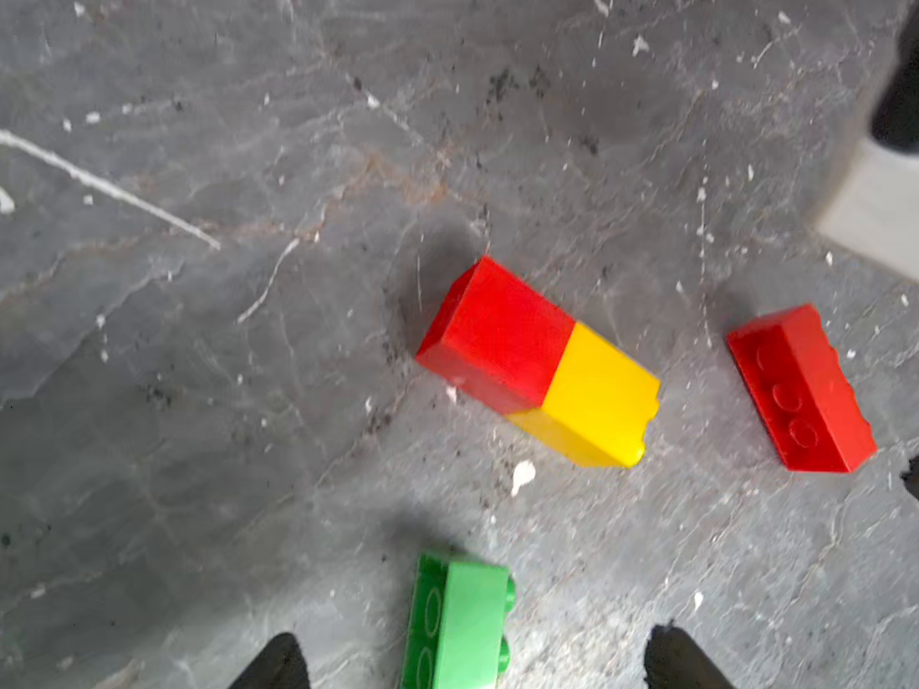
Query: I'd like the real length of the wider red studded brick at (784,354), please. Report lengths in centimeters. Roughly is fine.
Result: 7 centimeters
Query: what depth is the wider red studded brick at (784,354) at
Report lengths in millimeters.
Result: 236 millimeters
